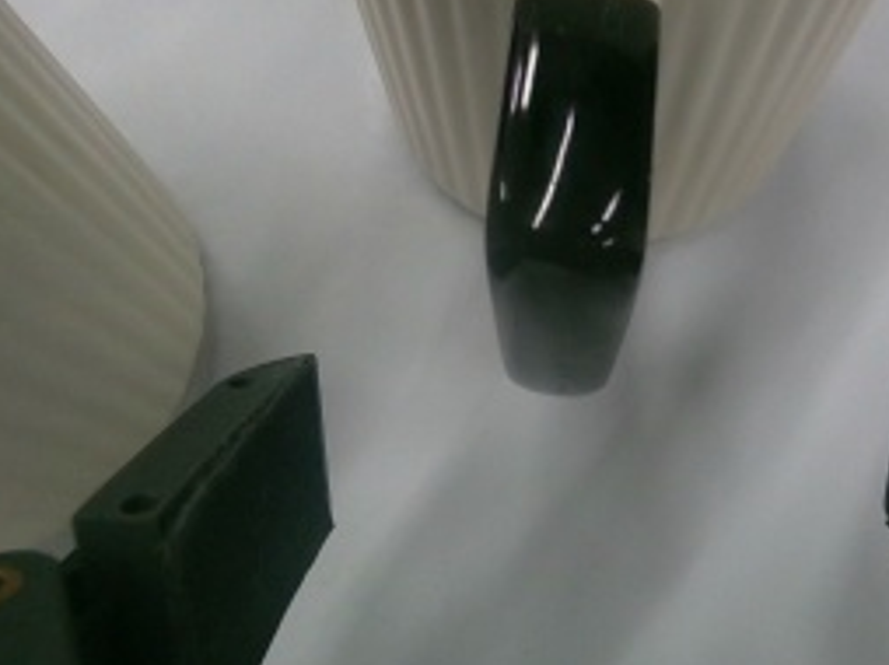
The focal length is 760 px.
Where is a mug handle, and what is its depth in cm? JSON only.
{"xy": [575, 148], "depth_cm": 6.7}
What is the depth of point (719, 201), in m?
0.139
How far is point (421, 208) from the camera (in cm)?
15.3
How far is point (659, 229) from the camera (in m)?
0.141
